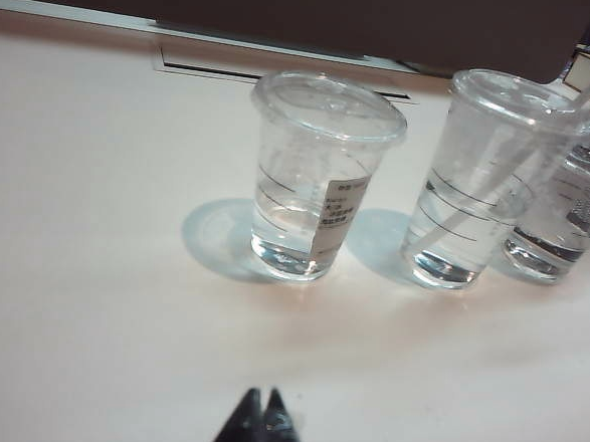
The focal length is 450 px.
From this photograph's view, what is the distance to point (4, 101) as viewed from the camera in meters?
0.439

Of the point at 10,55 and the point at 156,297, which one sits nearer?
the point at 156,297

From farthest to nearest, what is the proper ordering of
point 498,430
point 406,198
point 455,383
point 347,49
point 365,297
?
1. point 347,49
2. point 406,198
3. point 365,297
4. point 455,383
5. point 498,430

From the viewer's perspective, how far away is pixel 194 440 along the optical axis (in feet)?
0.721

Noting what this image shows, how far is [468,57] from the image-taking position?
861 mm

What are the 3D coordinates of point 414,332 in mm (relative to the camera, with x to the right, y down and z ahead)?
(82, 76, 311)

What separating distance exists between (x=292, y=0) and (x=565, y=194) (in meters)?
0.534

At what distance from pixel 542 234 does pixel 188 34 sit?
59.8 centimetres

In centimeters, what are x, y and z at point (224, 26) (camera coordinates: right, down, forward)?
(-10.9, -30.3, 71.9)

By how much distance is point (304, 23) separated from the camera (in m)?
0.745

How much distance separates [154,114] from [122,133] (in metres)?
0.057

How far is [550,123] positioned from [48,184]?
0.352 meters

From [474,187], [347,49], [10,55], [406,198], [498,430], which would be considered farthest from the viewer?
[347,49]

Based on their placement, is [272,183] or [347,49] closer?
[272,183]

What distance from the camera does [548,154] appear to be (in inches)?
11.17

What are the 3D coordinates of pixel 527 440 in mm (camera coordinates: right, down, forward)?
(134, 127, 259)

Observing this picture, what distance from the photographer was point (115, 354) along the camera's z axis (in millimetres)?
248

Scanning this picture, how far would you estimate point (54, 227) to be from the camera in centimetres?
31.7

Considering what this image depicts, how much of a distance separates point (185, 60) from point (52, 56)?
0.533 ft

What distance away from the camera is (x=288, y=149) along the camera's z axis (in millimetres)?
262

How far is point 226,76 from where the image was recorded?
626 mm

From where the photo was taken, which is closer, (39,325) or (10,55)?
(39,325)

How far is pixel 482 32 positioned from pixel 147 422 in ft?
2.824
